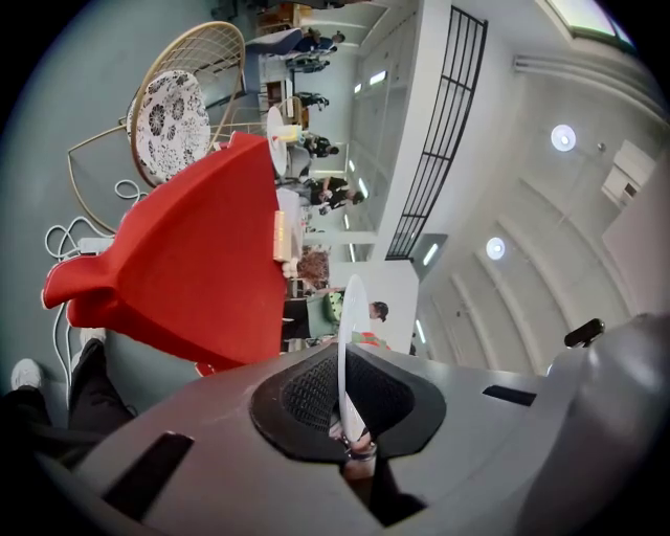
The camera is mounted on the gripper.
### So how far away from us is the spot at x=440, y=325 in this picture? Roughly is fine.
About 500 centimetres

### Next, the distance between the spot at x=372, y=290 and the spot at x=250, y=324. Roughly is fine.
About 361 centimetres

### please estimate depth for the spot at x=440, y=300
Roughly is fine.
About 524 centimetres

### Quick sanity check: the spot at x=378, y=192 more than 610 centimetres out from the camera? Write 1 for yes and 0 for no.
0

